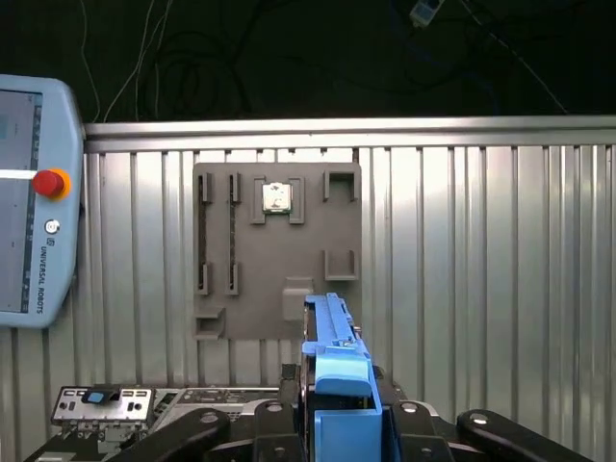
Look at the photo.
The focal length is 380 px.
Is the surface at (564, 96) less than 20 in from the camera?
no

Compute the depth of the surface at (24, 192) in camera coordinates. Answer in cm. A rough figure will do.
about 44 cm

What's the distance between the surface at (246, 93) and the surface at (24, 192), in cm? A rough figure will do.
about 96 cm

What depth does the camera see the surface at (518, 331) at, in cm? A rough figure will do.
about 47 cm

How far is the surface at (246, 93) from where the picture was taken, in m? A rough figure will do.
about 1.29 m

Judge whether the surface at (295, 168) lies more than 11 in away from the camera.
yes

